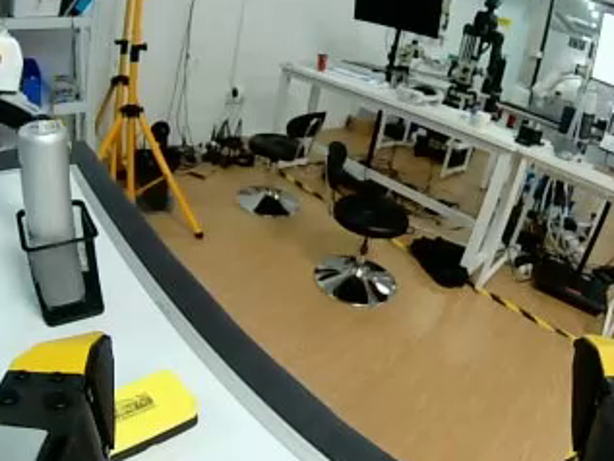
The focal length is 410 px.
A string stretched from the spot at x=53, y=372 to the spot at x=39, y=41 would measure 8.1 feet.
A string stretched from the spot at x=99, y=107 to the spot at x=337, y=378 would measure 6.7 feet.
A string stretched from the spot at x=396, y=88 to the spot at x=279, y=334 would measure 5.0 feet.
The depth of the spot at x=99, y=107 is 7.3 feet.
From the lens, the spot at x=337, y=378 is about 4.4 feet away.
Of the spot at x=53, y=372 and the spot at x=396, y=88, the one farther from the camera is the spot at x=396, y=88.
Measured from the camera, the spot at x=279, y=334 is 4.9 feet away.
